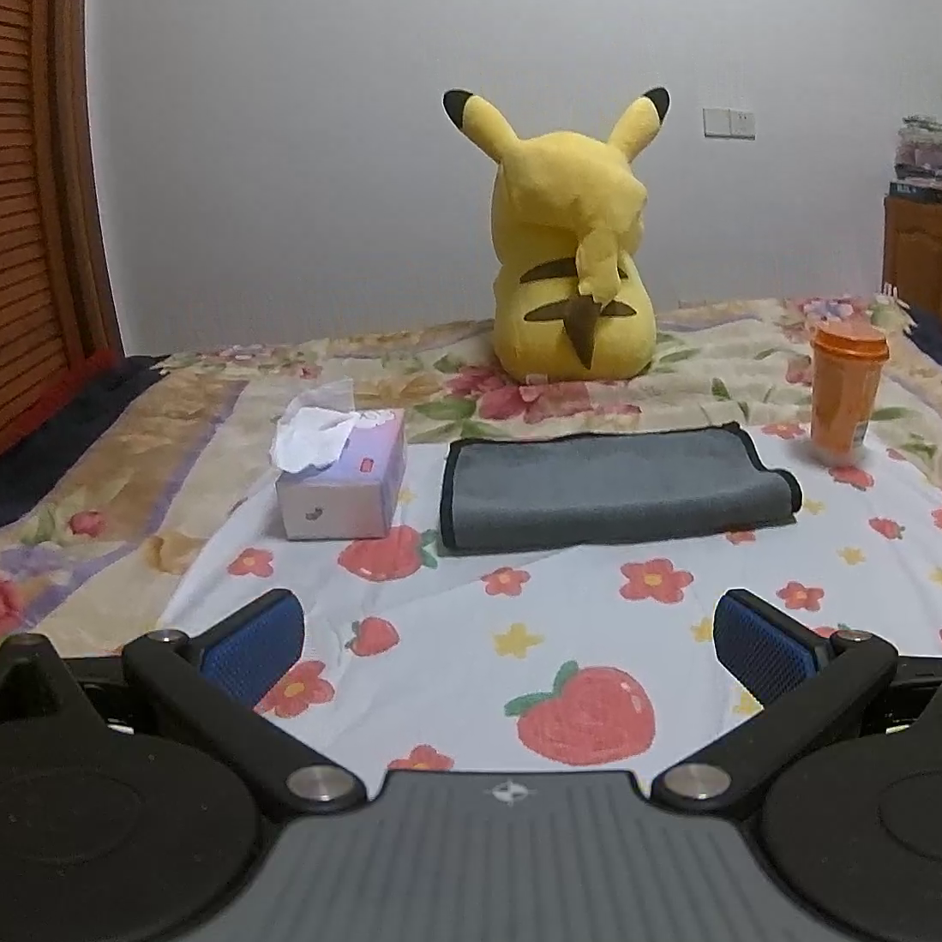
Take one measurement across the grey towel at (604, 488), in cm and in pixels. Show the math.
Physical span ≈ 30.0 cm
Edges: (442, 498), (794, 478)
Span in the image = √((794 - 442)² + (498 - 478)²) = 353 px
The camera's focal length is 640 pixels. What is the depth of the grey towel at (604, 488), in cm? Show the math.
Distance from the camera = focal length · physical span / span in the image = 640 · 30.0 / 353 = 54.4 cm
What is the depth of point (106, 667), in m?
0.085
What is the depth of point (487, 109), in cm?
89.0
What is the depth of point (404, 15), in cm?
147.8
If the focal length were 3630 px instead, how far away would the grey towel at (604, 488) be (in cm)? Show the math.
Distance from the camera = focal length · physical span / span in the image = 3630 · 30.0 / 353 = 308.5 cm
